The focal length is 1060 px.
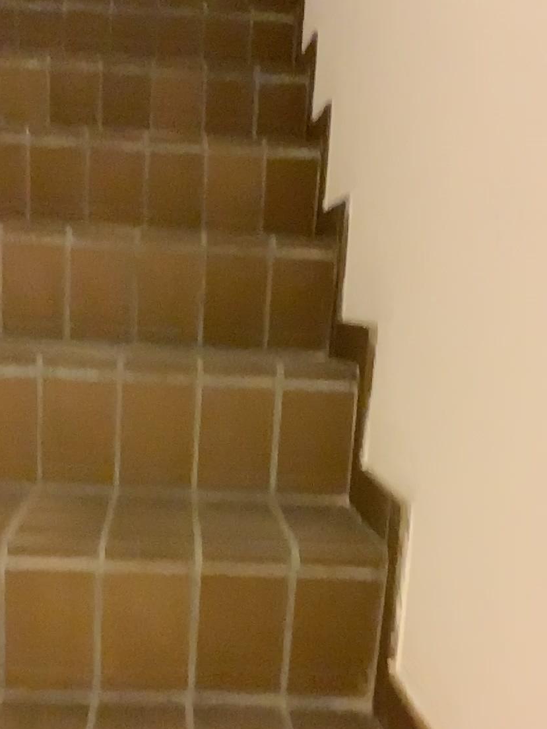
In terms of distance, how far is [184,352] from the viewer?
152cm

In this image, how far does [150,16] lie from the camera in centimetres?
243

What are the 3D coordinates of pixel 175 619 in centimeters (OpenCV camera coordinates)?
(-11, 28, 114)

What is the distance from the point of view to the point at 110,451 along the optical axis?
1.39 m

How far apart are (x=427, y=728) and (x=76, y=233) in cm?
101

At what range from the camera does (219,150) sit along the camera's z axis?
6.56 feet

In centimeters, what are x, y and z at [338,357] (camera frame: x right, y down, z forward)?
(9, -1, 145)

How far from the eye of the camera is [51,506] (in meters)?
1.22

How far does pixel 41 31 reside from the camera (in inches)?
91.0

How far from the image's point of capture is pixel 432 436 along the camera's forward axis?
1.05 m

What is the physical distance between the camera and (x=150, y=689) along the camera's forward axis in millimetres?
1158

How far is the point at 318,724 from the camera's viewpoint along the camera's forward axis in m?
1.10

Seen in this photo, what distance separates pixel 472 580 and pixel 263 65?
1671 millimetres

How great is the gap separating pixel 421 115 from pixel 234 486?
523mm

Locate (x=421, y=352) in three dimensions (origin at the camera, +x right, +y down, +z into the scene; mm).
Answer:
(155, -12, 1120)
